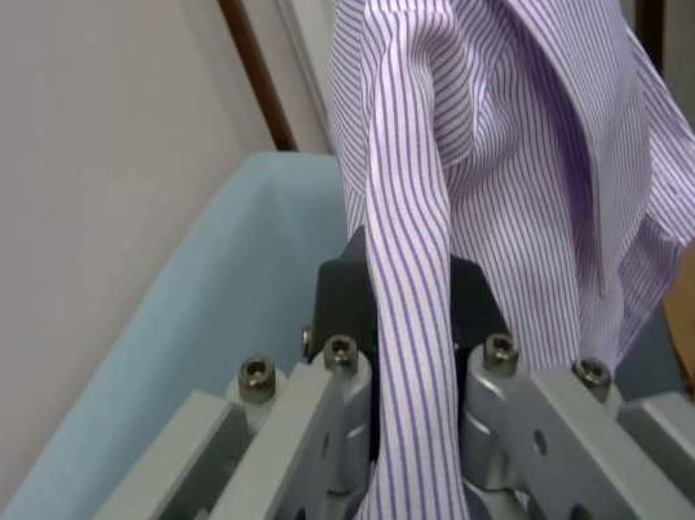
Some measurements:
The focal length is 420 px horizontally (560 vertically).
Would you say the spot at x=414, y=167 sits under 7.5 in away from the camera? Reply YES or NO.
YES
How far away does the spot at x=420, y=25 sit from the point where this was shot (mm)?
139
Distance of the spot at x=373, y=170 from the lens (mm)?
126
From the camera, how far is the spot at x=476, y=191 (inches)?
6.6
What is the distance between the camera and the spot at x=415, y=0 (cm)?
14.4
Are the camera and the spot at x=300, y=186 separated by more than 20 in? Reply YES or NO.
YES
